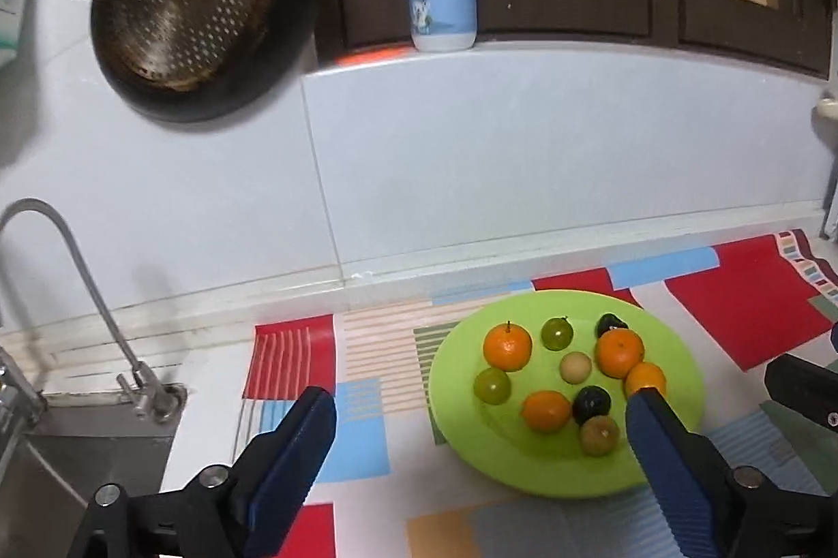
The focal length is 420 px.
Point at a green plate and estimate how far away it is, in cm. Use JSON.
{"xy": [528, 460], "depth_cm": 26.0}
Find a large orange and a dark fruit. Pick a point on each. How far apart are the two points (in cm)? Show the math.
Large orange: pixel (620, 350), depth ≈ 31.2 cm
Dark fruit: pixel (593, 402), depth ≈ 27.9 cm
Offset across the image ≈ 4.3 cm
Depth offset = 31.2 − 27.9 = 3.3 cm
Distance = √(offset across the image² + depth offset²) = √(4.3² + 3.3²) = 5.4 cm
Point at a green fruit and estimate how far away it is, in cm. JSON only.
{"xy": [491, 383], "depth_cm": 30.6}
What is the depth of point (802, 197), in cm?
48.9
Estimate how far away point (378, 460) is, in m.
0.277
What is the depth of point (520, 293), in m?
0.402
